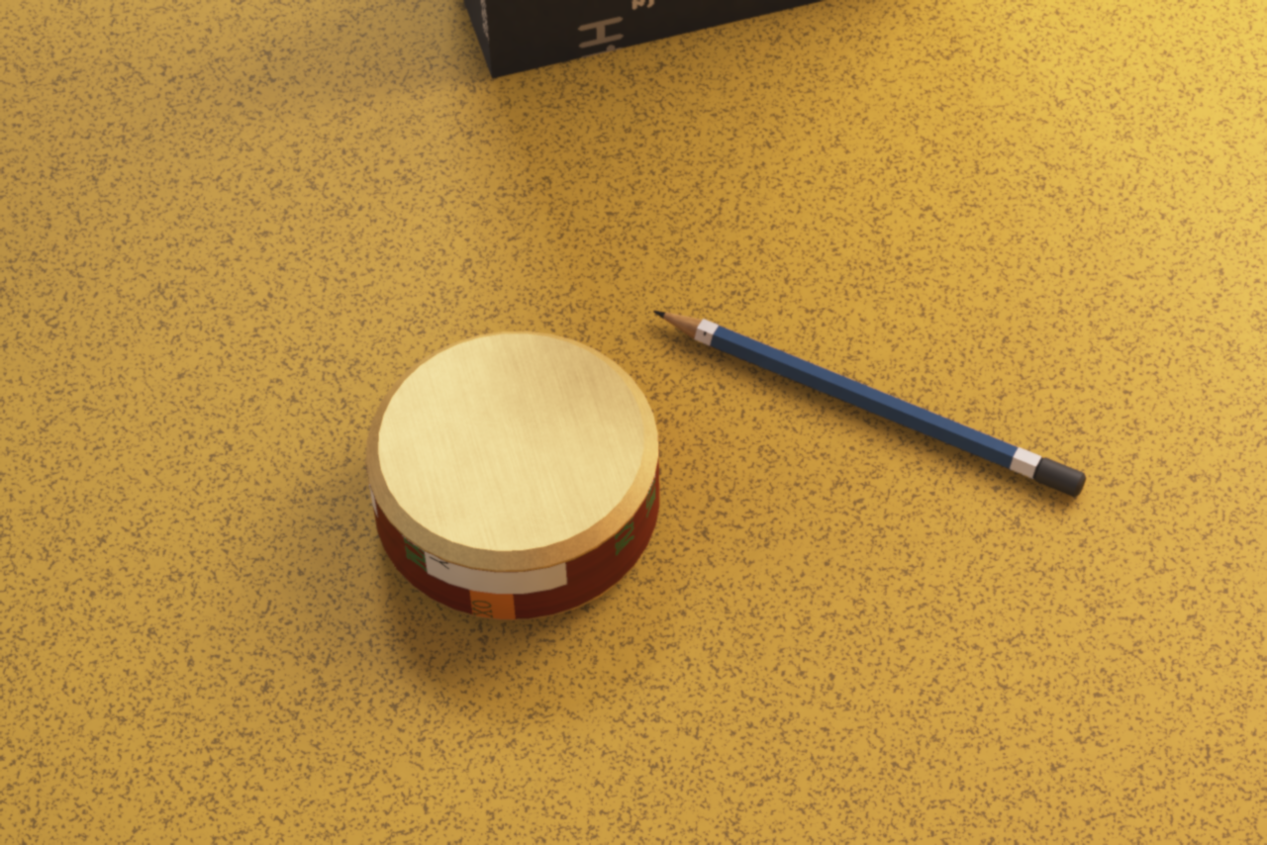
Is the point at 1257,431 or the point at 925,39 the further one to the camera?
the point at 925,39

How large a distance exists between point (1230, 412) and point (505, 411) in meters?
0.22

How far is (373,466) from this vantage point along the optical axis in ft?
2.81

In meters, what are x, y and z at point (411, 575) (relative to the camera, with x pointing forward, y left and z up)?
(0.860, 0.064, -0.044)

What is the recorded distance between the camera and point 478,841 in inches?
32.32

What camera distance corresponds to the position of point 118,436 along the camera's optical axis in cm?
90.4

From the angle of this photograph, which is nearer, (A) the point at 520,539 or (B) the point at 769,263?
(A) the point at 520,539

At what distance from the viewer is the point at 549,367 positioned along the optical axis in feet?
2.86

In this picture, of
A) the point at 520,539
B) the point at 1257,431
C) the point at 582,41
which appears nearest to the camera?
the point at 520,539

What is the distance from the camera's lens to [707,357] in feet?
3.01

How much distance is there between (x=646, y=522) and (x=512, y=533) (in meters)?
0.04

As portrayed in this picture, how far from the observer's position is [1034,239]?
0.94 m

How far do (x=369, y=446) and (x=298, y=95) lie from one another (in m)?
0.17

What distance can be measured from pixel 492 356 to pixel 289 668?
0.357 feet

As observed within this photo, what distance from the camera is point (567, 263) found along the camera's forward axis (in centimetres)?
94.0

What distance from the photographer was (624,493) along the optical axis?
845mm

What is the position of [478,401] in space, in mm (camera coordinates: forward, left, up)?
(865, 45, 6)
